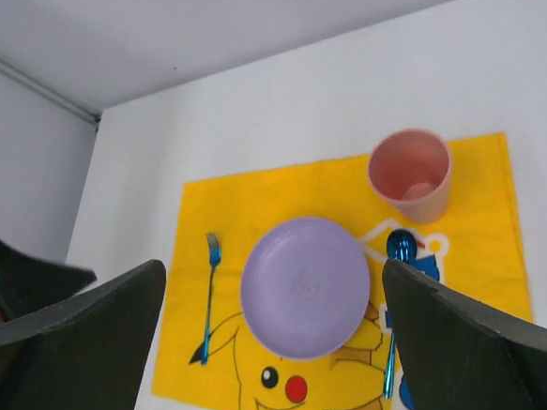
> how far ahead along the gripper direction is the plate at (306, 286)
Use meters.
Estimated 0.183 meters.
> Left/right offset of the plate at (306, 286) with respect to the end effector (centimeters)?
Something like 3.9 centimeters to the right.
